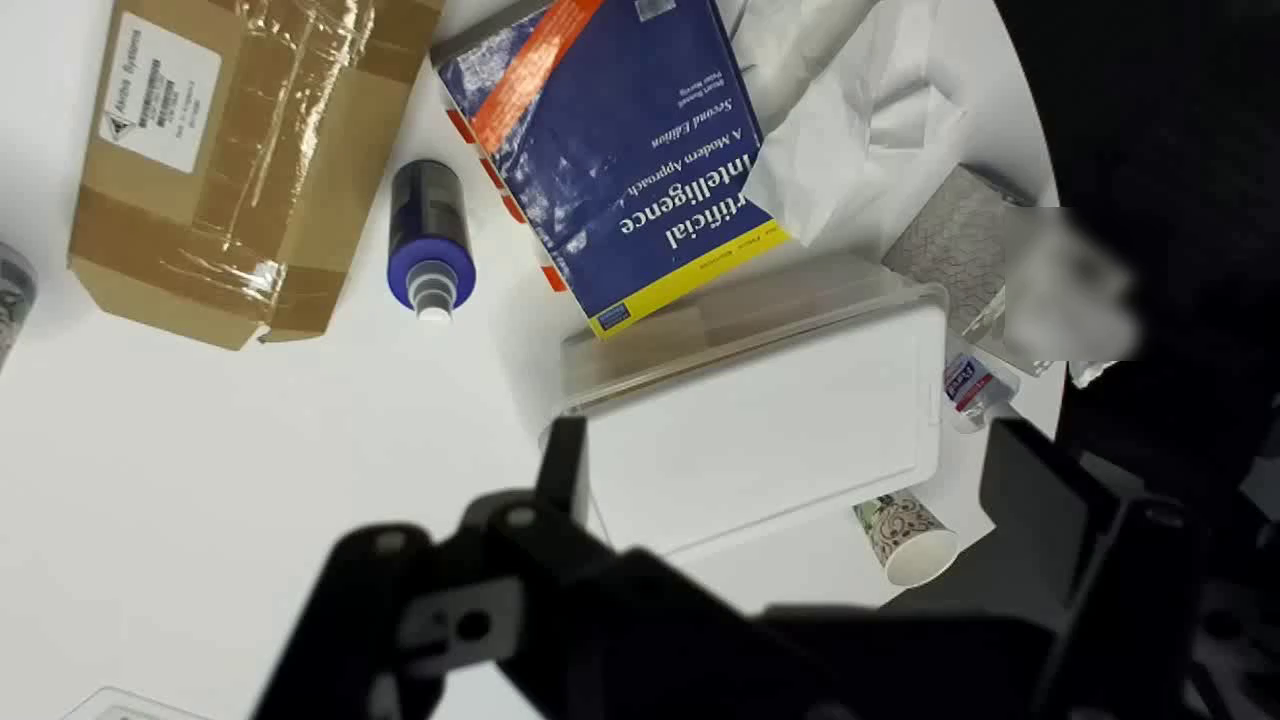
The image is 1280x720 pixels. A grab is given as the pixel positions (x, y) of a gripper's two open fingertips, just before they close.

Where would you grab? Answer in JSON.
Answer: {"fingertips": [[371, 259], [484, 314]]}

